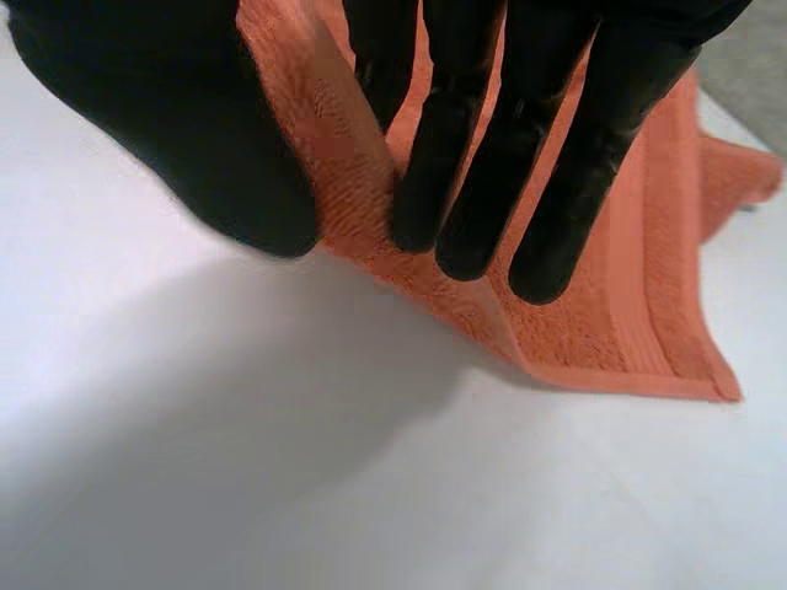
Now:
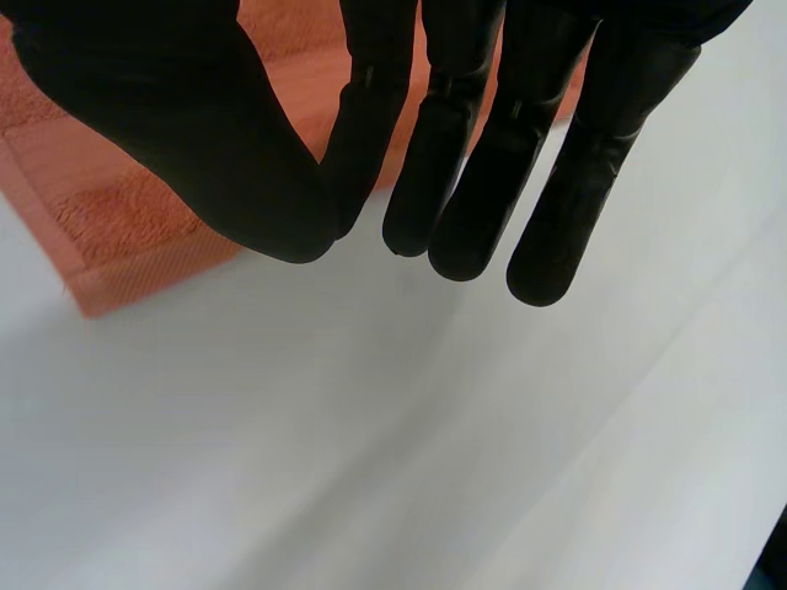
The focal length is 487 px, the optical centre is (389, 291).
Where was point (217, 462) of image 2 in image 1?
out of view
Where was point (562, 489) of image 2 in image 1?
out of view
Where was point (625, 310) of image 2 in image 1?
out of view
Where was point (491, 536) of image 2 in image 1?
out of view
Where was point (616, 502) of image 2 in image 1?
out of view
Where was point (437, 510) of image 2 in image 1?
out of view
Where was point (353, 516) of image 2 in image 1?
out of view
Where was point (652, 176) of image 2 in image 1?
out of view
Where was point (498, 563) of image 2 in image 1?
out of view
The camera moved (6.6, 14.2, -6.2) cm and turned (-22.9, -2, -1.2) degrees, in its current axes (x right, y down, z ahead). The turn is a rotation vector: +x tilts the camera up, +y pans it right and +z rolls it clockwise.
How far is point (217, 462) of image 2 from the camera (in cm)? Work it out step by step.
Match in image 1: out of view, so can't triangulate
Depth ≈ 17.6 cm
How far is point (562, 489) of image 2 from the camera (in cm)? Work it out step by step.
Match in image 1: out of view, so can't triangulate
Depth ≈ 23.1 cm
